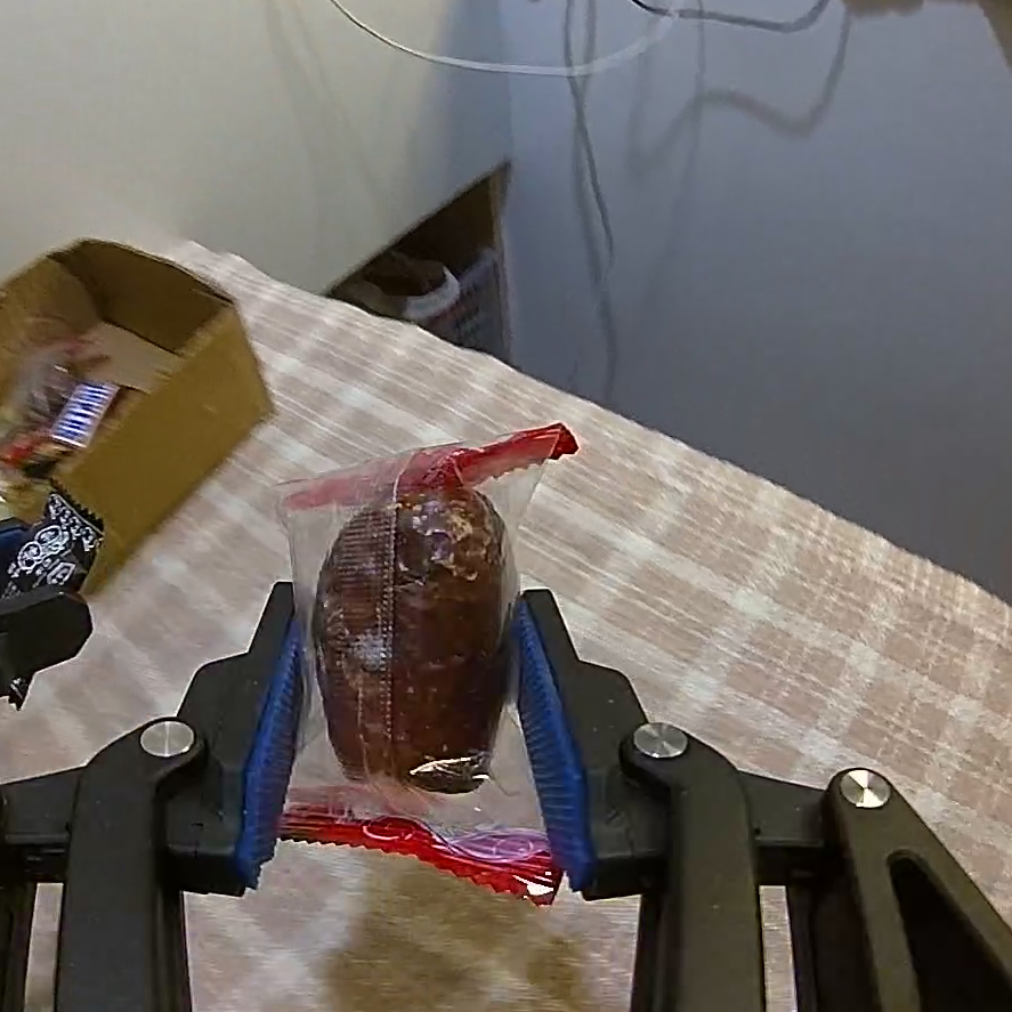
Prompt: How wide must the gripper open to fit around the dark snack? Answer in m. No need to be exact. Reply in plain English.
Response: From the image, the width of the dark snack is estimated at 0.03 m.

Prompt: What's the as-the-crow-flies distance from the dark snack at [409, 622] to the brown cardboard box at [168, 436]? Answer in m. No need to be exact. Reply in plain English.
Response: In the real scene, the dark snack at [409, 622] and the brown cardboard box at [168, 436] are separated by 0.21 m, point to point.

